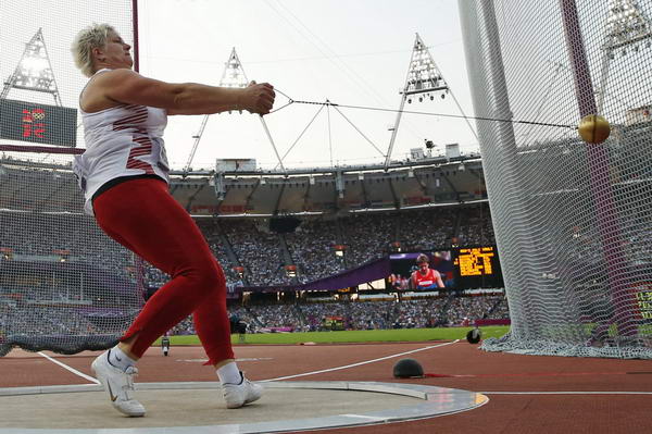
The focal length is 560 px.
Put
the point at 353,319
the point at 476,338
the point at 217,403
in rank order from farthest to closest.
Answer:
the point at 353,319, the point at 476,338, the point at 217,403

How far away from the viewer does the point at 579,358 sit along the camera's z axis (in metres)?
7.07

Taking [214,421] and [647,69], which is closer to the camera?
[214,421]

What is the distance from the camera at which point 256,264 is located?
147 ft

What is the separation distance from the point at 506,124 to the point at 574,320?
10.3 feet

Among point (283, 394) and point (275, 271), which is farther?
point (275, 271)

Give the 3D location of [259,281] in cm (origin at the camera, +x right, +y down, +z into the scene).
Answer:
(-519, 498, 4381)

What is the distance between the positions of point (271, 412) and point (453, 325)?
3734 centimetres

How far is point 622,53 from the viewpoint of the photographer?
6730mm

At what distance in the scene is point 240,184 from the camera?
133 feet

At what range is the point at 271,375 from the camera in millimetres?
6359

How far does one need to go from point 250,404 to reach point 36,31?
8.34m

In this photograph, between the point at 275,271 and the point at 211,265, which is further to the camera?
the point at 275,271

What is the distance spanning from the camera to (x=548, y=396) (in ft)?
10.00

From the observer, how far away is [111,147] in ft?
8.79

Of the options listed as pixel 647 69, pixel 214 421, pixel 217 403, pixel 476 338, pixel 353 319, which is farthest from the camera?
pixel 353 319

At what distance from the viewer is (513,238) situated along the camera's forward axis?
953cm

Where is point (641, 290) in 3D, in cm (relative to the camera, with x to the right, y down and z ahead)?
(385, 90, 688)

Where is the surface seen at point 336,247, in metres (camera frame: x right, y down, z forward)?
(0.83, 2.45, 45.50)

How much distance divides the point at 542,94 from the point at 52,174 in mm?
8553

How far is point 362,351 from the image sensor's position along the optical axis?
12.2 metres

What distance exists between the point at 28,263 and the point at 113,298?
1.53m

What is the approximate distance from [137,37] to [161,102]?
6.82 meters
